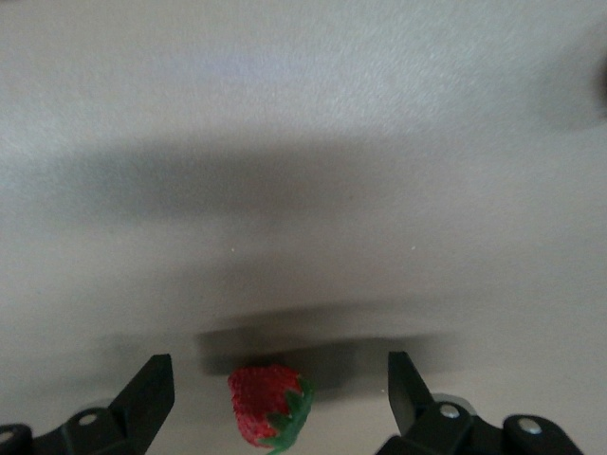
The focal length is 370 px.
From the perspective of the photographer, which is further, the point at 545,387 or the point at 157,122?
the point at 545,387

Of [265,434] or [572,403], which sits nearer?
[265,434]

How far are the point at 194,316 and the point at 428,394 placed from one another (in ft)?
0.306

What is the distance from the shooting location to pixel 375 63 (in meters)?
0.125

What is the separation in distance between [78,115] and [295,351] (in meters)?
0.123

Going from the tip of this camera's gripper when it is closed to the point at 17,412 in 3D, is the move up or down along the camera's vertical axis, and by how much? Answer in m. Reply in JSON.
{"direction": "down", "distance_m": 0.024}

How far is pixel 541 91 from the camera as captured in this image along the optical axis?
0.414 feet

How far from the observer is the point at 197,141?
0.437ft

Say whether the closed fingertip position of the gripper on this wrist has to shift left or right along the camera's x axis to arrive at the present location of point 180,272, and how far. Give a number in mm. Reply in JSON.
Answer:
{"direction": "left", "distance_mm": 39}

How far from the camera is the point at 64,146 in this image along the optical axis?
134 millimetres

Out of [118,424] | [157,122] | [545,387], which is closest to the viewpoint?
[118,424]

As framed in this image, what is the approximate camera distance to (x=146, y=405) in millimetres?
125

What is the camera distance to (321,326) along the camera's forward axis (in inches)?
5.96

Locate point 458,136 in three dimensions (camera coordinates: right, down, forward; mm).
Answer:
(55, -33, 131)

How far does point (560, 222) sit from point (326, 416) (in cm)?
12.5

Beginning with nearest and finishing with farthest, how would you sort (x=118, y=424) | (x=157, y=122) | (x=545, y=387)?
1. (x=118, y=424)
2. (x=157, y=122)
3. (x=545, y=387)

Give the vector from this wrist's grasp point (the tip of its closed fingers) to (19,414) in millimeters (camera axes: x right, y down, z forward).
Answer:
(-119, 25, 1)

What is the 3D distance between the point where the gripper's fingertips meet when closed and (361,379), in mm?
36

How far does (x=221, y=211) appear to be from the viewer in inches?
5.50

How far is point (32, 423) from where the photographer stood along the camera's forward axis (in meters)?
0.167

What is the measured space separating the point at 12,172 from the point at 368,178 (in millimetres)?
134

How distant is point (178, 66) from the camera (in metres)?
0.127

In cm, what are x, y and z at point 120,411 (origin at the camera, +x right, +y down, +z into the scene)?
(-5.8, 5.7, 11.3)

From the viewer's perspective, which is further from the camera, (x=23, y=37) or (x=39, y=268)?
(x=39, y=268)

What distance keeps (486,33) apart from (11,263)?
0.647 feet

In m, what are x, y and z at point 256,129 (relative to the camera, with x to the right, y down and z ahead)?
(-0.018, -0.036, 0.132)

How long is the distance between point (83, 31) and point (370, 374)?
170mm
